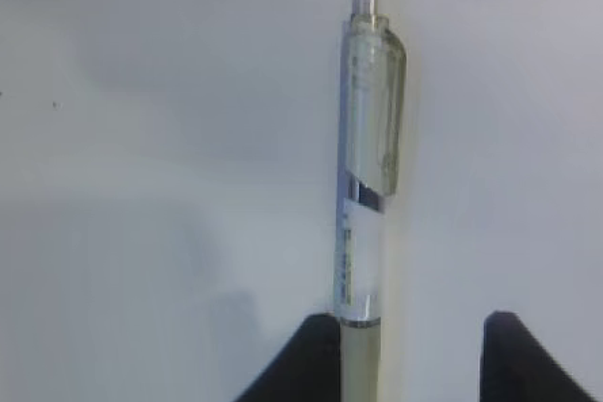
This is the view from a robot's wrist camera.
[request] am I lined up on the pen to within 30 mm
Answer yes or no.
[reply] yes
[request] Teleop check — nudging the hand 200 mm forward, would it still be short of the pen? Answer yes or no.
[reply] no
